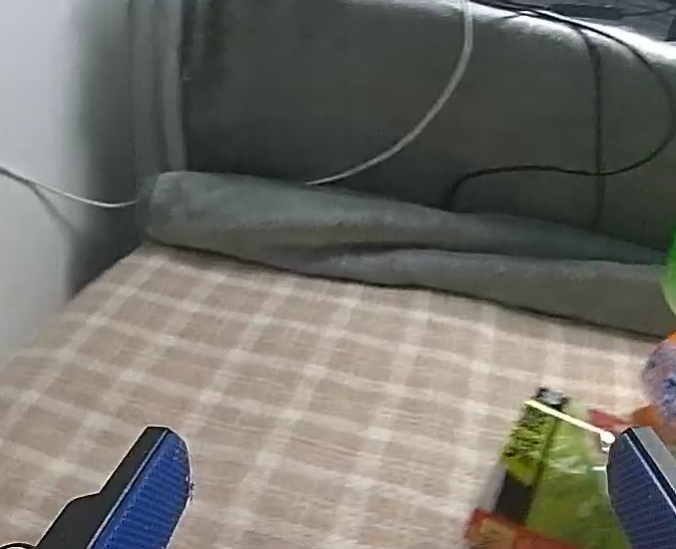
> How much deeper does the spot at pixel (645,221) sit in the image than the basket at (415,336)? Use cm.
not visible
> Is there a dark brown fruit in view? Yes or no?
no
